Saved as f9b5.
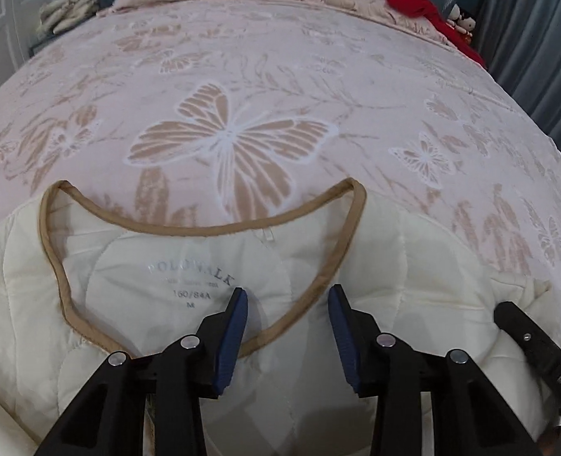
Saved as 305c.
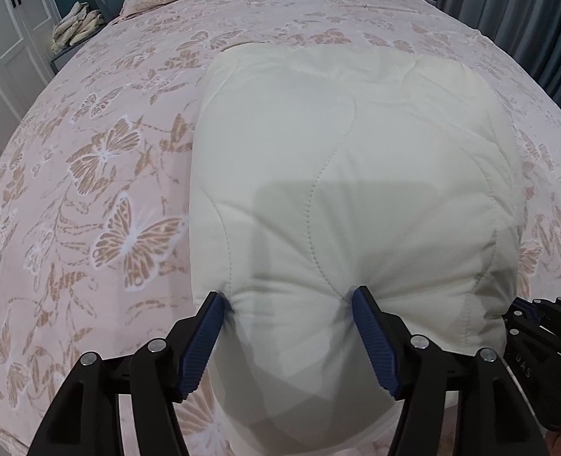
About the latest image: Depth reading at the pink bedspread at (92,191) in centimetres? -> 24.9 centimeters
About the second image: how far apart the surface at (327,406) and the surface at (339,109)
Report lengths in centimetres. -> 16.0 centimeters
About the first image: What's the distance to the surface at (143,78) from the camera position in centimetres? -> 21.6 centimeters
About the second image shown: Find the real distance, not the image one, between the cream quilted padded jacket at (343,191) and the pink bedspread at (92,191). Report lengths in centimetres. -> 29.5 centimeters
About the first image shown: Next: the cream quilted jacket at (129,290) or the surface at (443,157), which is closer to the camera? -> The cream quilted jacket at (129,290)
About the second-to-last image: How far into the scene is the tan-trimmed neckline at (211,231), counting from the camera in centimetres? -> 13.2 centimeters
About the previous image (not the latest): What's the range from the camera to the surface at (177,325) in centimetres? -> 10.4 centimeters
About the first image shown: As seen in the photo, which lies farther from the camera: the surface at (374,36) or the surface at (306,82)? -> The surface at (374,36)
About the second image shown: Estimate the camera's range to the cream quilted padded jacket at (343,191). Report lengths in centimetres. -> 11.9 centimeters
